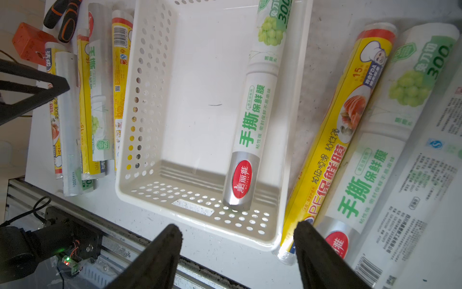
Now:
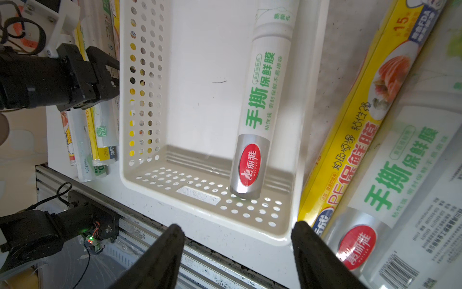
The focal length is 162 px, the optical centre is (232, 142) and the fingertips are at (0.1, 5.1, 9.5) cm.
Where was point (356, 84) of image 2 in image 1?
[328, 114]
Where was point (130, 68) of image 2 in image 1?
[135, 89]
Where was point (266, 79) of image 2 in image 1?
[257, 106]
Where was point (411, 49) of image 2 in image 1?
[366, 91]
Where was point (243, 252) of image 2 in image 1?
[233, 265]
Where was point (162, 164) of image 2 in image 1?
[156, 178]
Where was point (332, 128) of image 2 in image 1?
[310, 148]
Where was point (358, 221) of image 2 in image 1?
[333, 228]
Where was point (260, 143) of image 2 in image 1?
[251, 160]
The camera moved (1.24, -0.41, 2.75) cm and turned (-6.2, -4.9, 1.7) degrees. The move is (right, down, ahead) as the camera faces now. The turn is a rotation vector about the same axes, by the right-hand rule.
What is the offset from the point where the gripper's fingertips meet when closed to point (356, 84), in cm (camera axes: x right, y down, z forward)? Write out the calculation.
Match in image 1: (328, 114)
Lens distortion: small
With the camera's turn undone = (328, 114) rotated by (6.2, 4.9, -1.7) degrees = (350, 90)
Parallax in x = 350 - 356 = -6 px, too small to triangulate
Estimated depth ≈ 17.0 cm
Right of the camera ≈ 13.1 cm
Down from the camera ≈ -5.7 cm
Offset = (right, down, depth) - fingertips = (13.1, -5.7, 17.0) - (0.1, 5.1, 9.5) = (13.0, -10.8, 7.5) cm
Would closing now pinch that exact spot? no
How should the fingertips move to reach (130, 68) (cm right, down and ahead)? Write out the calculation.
Match in image 1: (135, 89)
Lens distortion: small
With the camera's turn undone = (135, 89) rotated by (6.2, 4.9, -1.7) degrees = (148, 75)
Parallax in x = 148 - 130 = 18 px
Pixels from centre = 148 - 232 = -84 px
Depth = (focal length × move right - pixels from centre × move ahead) / parallax = (162 × 1.24 - (-84) × 2.75) / 18 = (200.88 - (-231)) / 18 = 431.88 / 18 = 24.0 cm
Right of the camera ≈ -15.2 cm
Down from the camera ≈ -10.3 cm
Offset = (right, down, depth) - fingertips = (-15.2, -10.3, 24.0) - (0.1, 5.1, 9.5) = (-15.3, -15.4, 14.5) cm
Would closing now pinch that exact spot? no
